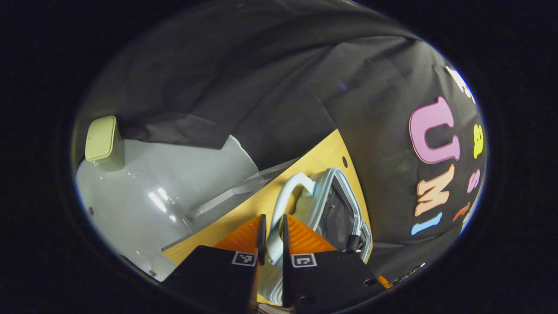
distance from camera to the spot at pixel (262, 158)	92.3cm.
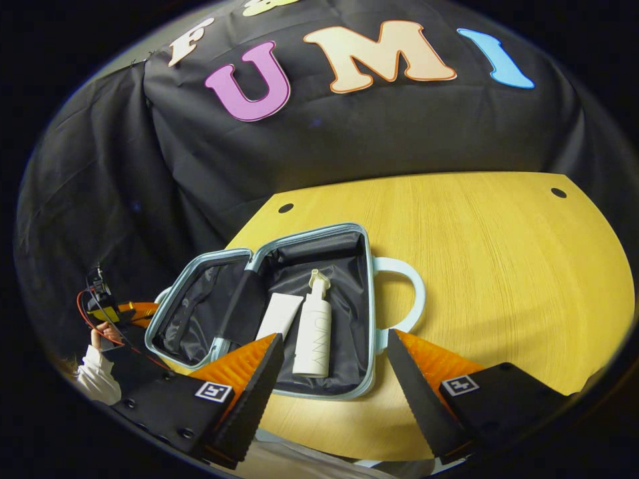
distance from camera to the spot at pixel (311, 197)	75.6cm.
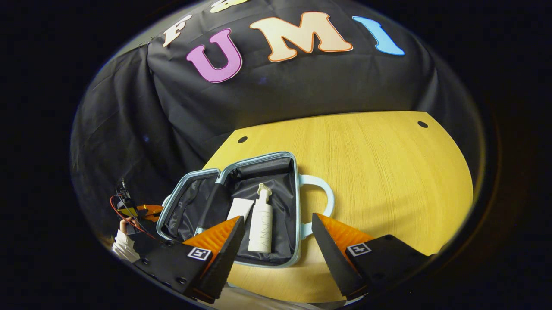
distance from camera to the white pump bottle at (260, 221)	27.9cm.
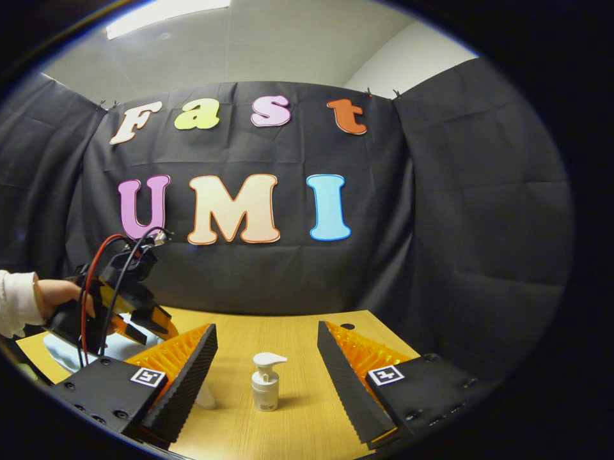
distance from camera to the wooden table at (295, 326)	73.0cm.
